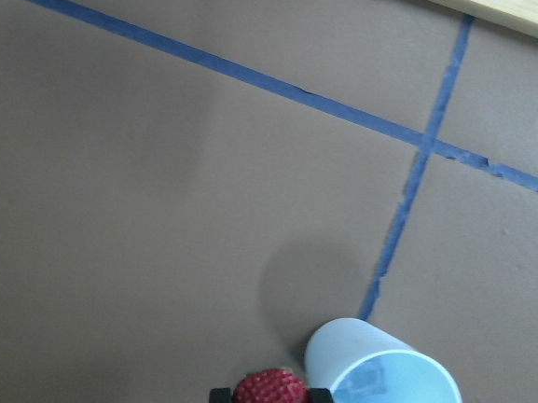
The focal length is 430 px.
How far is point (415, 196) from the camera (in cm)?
31.2
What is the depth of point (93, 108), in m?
0.291
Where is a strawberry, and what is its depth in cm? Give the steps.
Position in the image: (271, 384)
Endpoints: (237, 385), (305, 385)
Size in pixels = 305 - 237 = 68 px
Actual size: about 2.4 cm
Depth = focal length * actual size / size in pixels = 430 * 2.4 / 68 = 15.2 cm
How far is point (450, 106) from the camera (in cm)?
31.2
